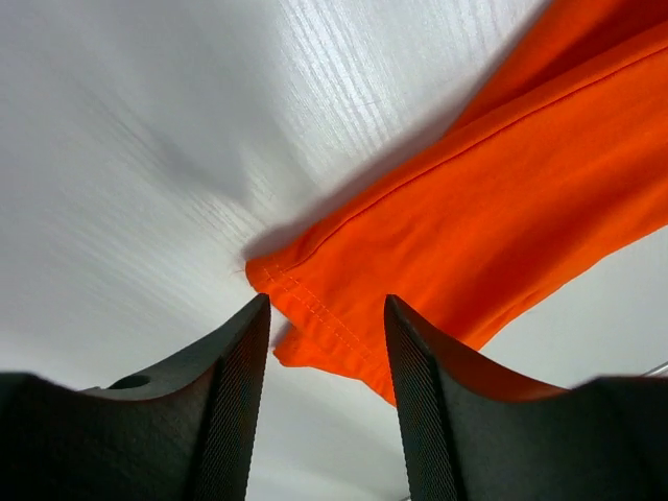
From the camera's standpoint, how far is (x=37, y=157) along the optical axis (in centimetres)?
13.2

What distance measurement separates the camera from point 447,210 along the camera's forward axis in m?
0.18

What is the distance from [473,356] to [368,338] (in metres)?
0.14

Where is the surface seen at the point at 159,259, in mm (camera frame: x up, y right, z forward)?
(-3, -73, 169)

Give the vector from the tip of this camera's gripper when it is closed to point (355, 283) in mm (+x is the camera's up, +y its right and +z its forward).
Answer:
(4, 13, 46)

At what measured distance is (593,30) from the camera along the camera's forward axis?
149mm

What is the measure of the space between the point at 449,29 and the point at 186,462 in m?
0.15

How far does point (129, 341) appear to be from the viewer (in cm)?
19.4

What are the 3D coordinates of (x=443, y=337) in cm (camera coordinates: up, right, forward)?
(-2.1, 2.7, 10.1)

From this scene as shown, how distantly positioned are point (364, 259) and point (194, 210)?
0.08 metres

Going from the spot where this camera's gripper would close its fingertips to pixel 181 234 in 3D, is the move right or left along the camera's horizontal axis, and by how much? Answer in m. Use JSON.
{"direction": "left", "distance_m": 0.058}

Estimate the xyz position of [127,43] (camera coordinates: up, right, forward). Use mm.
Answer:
(61, -61, 119)

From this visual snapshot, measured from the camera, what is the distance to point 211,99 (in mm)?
135

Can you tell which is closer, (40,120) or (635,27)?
(40,120)

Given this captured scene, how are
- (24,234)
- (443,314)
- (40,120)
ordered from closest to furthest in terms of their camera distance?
(40,120) → (24,234) → (443,314)

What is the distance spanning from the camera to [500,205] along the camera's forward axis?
19.0cm

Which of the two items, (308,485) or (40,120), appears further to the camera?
(308,485)

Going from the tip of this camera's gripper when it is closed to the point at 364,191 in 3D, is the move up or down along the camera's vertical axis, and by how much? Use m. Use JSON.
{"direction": "up", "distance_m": 0.044}

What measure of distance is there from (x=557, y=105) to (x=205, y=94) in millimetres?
135

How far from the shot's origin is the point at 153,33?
11.9 centimetres

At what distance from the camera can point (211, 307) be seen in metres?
0.19

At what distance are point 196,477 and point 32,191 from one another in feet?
0.40

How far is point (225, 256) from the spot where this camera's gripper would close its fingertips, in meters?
0.05

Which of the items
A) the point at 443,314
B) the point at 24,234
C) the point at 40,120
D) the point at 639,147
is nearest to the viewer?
the point at 40,120

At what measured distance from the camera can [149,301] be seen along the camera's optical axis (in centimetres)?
18.2

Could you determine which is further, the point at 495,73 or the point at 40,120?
the point at 495,73

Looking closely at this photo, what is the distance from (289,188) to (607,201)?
154 millimetres
